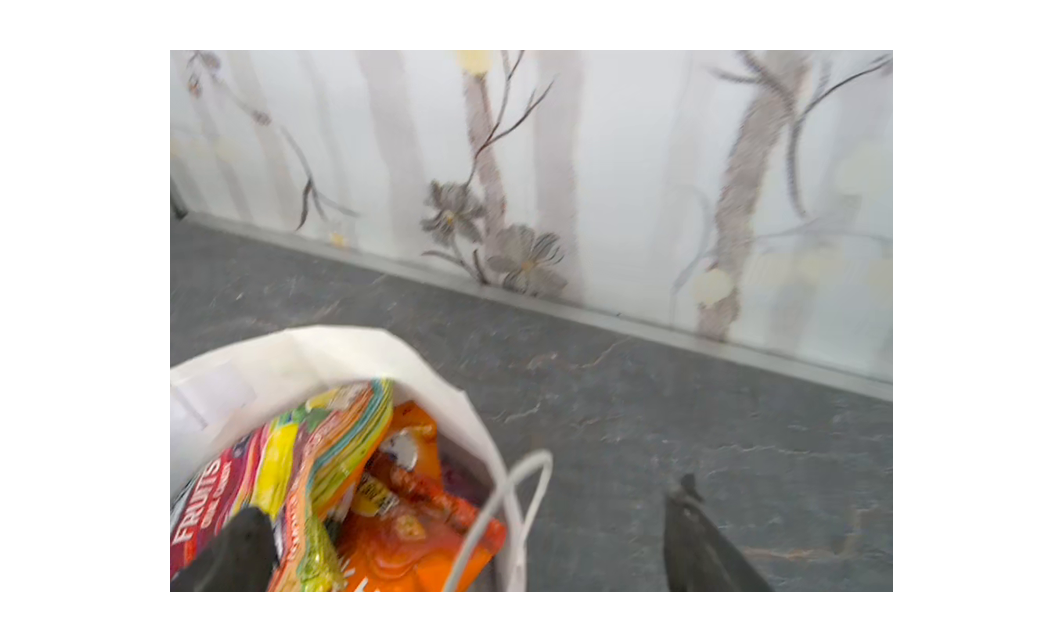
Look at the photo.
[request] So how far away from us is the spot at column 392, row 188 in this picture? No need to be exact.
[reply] 630 mm
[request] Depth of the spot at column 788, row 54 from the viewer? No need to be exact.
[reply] 414 mm
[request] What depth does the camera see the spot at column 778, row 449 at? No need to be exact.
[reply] 538 mm
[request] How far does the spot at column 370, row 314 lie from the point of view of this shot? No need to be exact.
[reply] 634 mm
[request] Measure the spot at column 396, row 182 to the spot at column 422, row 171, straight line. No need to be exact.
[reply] 46 mm
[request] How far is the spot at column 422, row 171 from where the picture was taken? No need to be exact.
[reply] 597 mm
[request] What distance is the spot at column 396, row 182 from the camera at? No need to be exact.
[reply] 622 mm
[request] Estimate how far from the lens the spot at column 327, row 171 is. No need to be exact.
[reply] 642 mm
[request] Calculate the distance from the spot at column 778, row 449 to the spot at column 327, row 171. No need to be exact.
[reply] 572 mm
